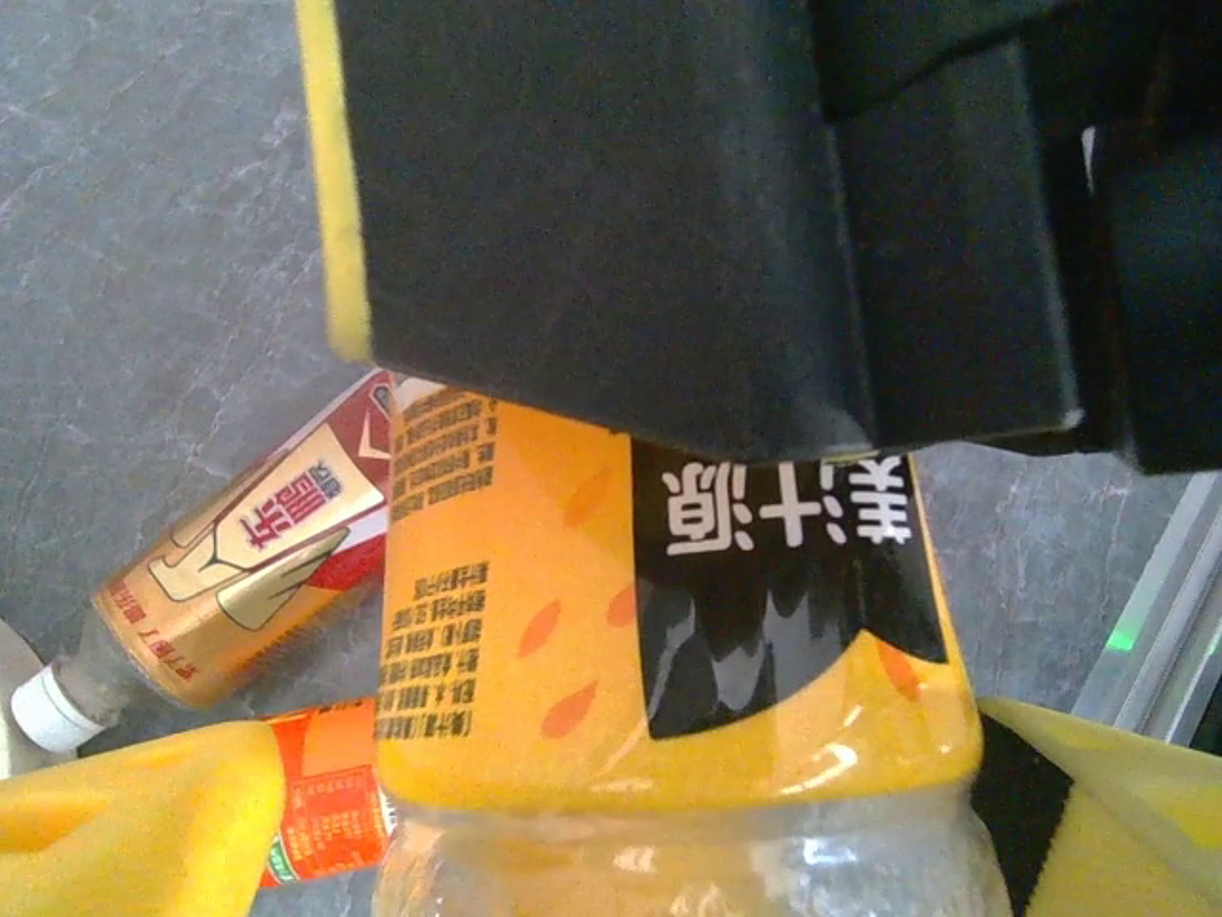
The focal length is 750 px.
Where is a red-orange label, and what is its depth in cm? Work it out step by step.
Pixel: (323, 801)
Opposite edges: (303, 710), (330, 875)
Apparent size = √((330 - 303)² + (875 - 710)²) = 167 px
Physical size ≈ 5.5 cm
Distance from the camera = focal length × physical size / apparent size = 750 × 5.5 / 167 = 24.7 cm
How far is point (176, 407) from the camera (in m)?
0.345
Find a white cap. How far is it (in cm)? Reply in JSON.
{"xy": [58, 713], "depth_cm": 26.0}
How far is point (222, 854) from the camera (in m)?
0.082
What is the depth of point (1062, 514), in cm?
36.7
